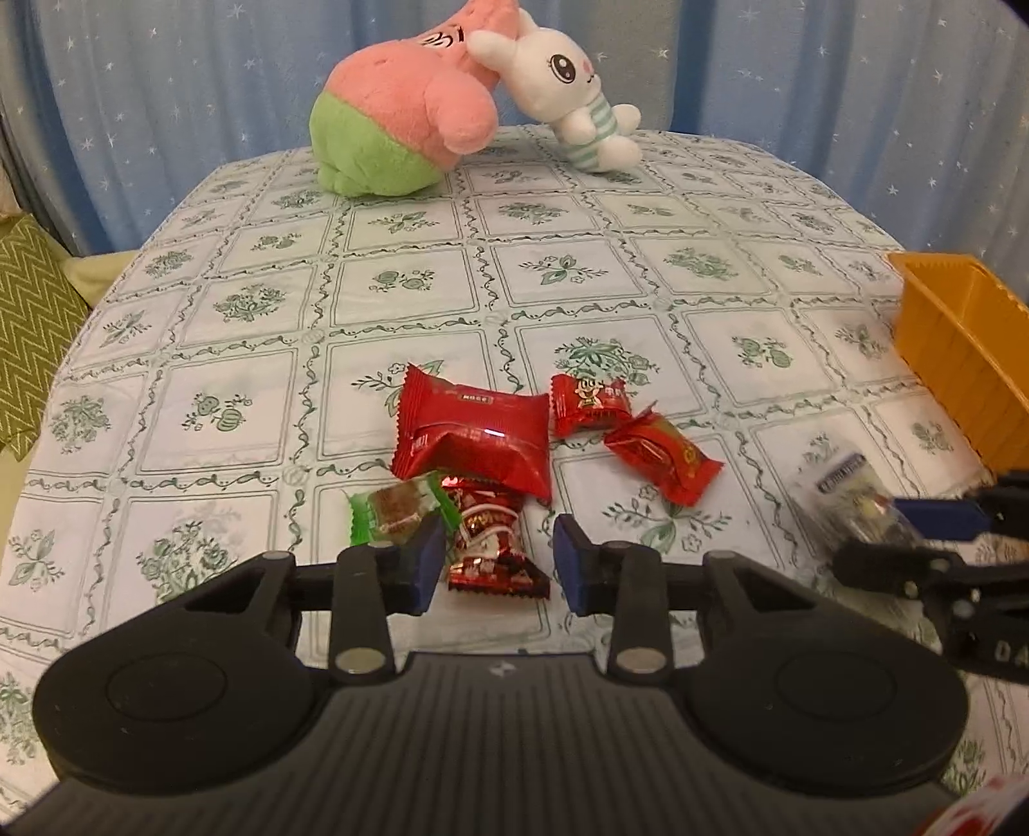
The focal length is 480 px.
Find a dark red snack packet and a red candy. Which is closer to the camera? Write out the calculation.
Dark red snack packet: pixel (451, 427), depth ~ 17.9 cm
Red candy: pixel (584, 404), depth ~ 20.6 cm
Depths: 17.9 < 20.6
Closer to the camera: dark red snack packet
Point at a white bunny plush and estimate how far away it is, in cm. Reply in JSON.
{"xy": [548, 76], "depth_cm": 33.4}
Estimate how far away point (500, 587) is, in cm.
14.9
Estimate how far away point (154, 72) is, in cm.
53.8
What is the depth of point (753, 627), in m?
0.063
